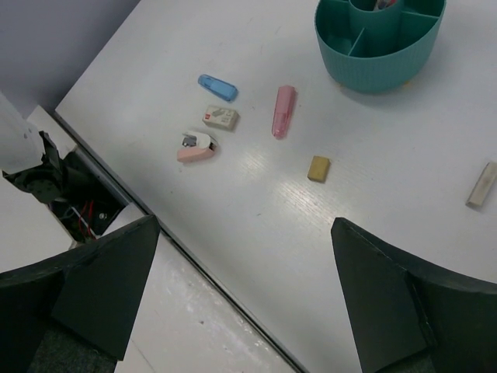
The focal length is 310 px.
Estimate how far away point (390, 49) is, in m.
0.396
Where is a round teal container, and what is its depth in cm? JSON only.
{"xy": [373, 50], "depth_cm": 39.5}
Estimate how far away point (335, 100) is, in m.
0.453
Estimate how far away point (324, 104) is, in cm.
45.7
